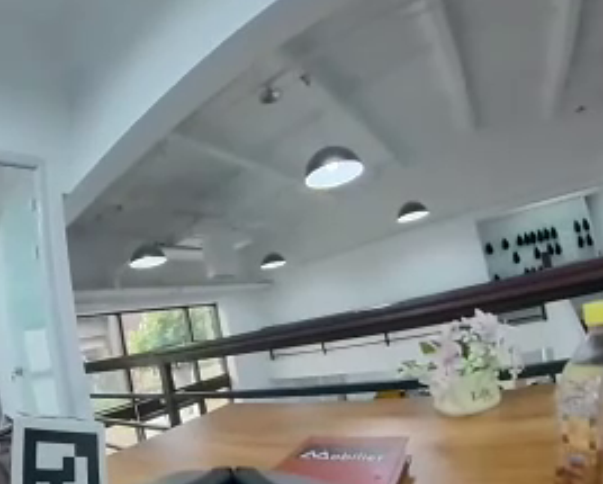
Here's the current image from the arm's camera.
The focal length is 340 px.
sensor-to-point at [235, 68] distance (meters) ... 1.46
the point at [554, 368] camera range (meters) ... 0.72
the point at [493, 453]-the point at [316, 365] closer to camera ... point at [493, 453]
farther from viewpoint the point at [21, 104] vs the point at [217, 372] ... point at [217, 372]
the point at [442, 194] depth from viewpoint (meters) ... 6.05
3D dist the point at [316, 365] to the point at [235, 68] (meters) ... 6.23
